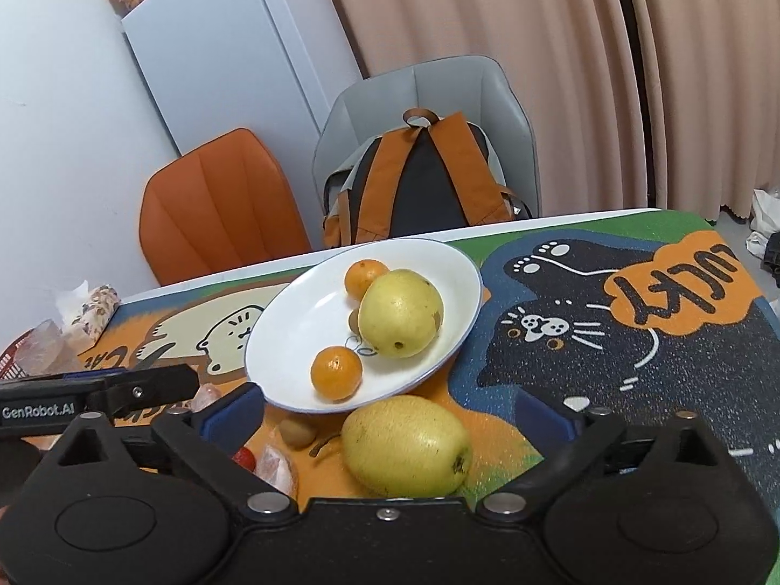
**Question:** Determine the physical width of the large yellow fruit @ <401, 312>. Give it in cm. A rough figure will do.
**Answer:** 6cm

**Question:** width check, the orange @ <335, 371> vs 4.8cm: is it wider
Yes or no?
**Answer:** no

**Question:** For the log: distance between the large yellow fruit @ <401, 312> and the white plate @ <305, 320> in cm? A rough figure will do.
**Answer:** 14cm

